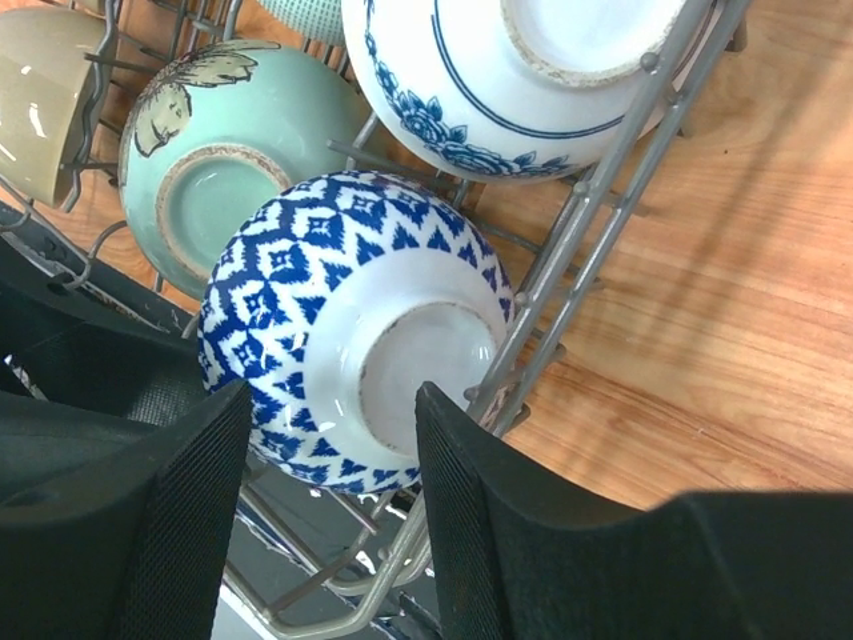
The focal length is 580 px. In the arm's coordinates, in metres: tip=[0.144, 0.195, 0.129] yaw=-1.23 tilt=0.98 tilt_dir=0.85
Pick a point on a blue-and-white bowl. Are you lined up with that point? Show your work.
Blue-and-white bowl: pixel (357, 296)
Going straight down, the gripper lands at: (351, 387)
Offset right in the image ≈ -0.001 m
Offset up in the image ≈ 0.025 m
Image right, in the arm's axes = (cos(yaw), sin(yaw)) = (cos(-1.23), sin(-1.23)) = (0.334, -0.942)
Image up, in the arm's axes = (-sin(yaw), cos(yaw)) = (0.942, 0.334)
Move = offset right * image right + offset up * image up = -0.001 * (0.334, -0.942) + 0.025 * (0.942, 0.334) = (0.023, 0.009) m
Target = tip + move = (0.144, 0.195) + (0.023, 0.009) = (0.167, 0.204) m
Length of the move = sqrt(0.023^2 + 0.009^2) = 0.025 m
Lined up (within 0.02 m)? 0.025 >= 0.02, so no
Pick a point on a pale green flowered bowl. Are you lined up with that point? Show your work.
Pale green flowered bowl: pixel (244, 107)
Going straight down, the gripper lands at: (351, 387)
Offset right in the image ≈ -0.062 m
Offset up in the image ≈ 0.090 m
Image right, in the arm's axes = (cos(yaw), sin(yaw)) = (cos(-1.23), sin(-1.23)) = (0.334, -0.942)
Image up, in the arm's axes = (-sin(yaw), cos(yaw)) = (0.942, 0.334)
Move = offset right * image right + offset up * image up = -0.062 * (0.334, -0.942) + 0.090 * (0.942, 0.334) = (0.064, 0.088) m
Target = tip + move = (0.144, 0.195) + (0.064, 0.088) = (0.208, 0.283) m
Length of the move = sqrt(0.064^2 + 0.088^2) = 0.109 m
Lined up (within 0.02 m)? 0.109 >= 0.02, so no
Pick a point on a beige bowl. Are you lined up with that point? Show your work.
Beige bowl: pixel (24, 70)
Going straight down, the gripper lands at: (351, 387)
Offset right in the image ≈ -0.222 m
Offset up in the image ≈ 0.137 m
Image right, in the arm's axes = (cos(yaw), sin(yaw)) = (cos(-1.23), sin(-1.23)) = (0.334, -0.942)
Image up, in the arm's axes = (-sin(yaw), cos(yaw)) = (0.942, 0.334)
Move = offset right * image right + offset up * image up = -0.222 * (0.334, -0.942) + 0.137 * (0.942, 0.334) = (0.055, 0.255) m
Target = tip + move = (0.144, 0.195) + (0.055, 0.255) = (0.199, 0.450) m
Length of the move = sqrt(0.055^2 + 0.255^2) = 0.261 m
Lined up (within 0.02 m)? 0.261 >= 0.02, so no
